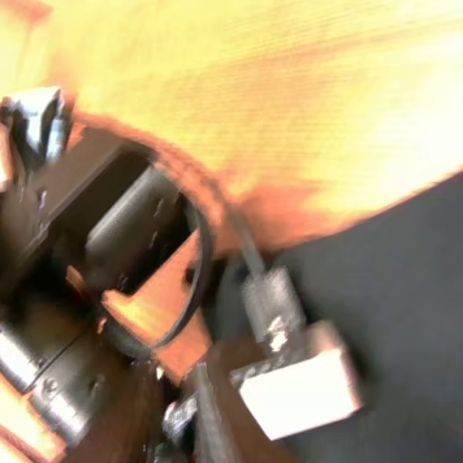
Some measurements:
left/right shift for the dark fabric at (453, 285) - right: 11.8cm
